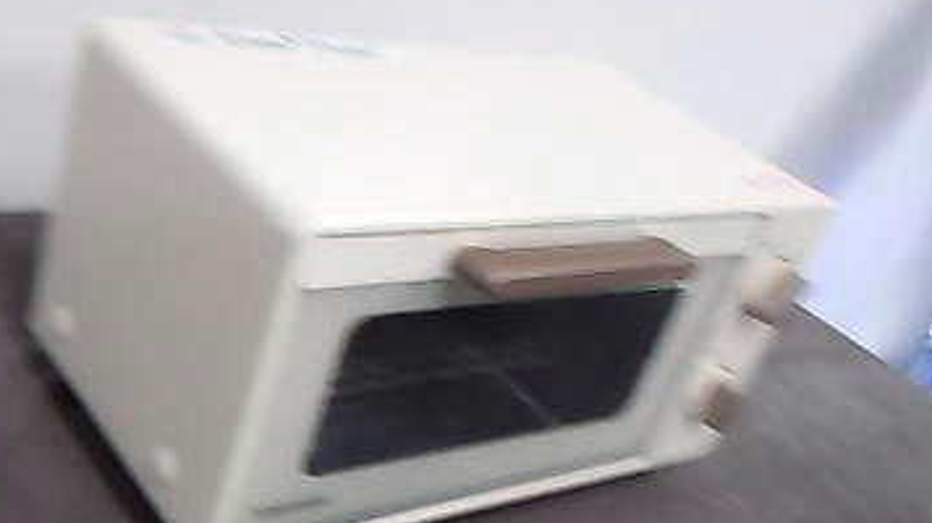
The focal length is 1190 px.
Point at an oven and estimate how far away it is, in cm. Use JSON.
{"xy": [441, 286], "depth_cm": 49.9}
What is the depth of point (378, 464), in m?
0.555
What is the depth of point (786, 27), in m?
1.199
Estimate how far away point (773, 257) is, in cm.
64.4
